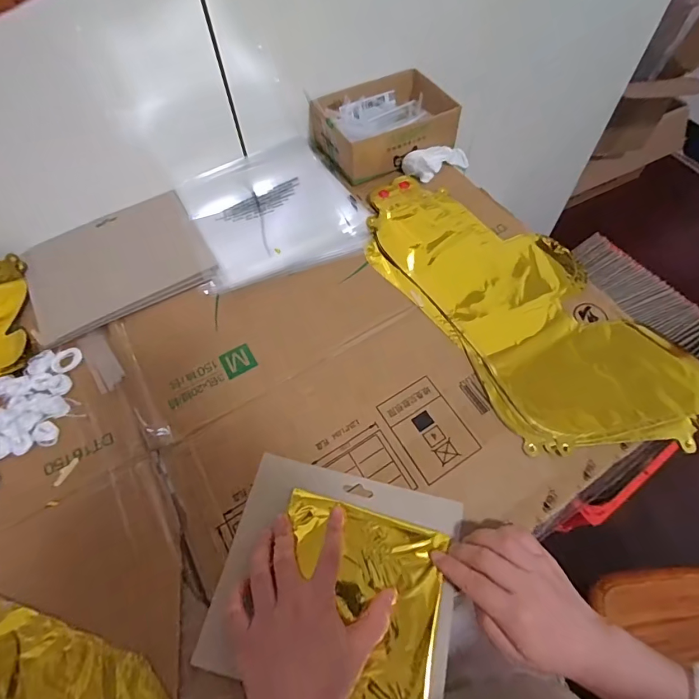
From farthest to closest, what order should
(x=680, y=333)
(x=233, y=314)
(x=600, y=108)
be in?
(x=600, y=108)
(x=680, y=333)
(x=233, y=314)

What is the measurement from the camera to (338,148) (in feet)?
1.921

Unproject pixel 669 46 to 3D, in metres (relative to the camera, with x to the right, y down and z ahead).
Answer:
(0.923, -0.874, 1.155)

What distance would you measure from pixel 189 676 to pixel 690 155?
7.165ft

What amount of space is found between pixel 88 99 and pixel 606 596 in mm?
959

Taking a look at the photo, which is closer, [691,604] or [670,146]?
[691,604]

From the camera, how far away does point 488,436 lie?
0.436m

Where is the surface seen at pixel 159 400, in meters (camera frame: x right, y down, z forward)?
(-0.197, 0.051, 0.463)

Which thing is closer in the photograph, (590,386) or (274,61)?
(590,386)

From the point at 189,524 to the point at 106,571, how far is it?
0.072m

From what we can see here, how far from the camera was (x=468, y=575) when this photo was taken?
0.361 metres

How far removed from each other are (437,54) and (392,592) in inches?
62.89

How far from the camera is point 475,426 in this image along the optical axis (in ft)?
1.450

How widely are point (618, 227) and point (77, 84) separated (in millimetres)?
2102

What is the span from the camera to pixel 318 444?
0.436 m

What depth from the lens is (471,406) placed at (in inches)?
17.76

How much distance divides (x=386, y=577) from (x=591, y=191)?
6.525 ft

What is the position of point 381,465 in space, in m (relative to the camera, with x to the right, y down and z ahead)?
(0.031, 0.109, 0.428)

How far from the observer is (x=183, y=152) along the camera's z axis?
583mm

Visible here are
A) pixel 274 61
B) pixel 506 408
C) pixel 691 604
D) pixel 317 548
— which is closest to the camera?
pixel 317 548

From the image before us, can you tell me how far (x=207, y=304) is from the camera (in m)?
0.514

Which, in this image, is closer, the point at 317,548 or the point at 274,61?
the point at 317,548

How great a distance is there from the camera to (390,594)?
1.233 ft
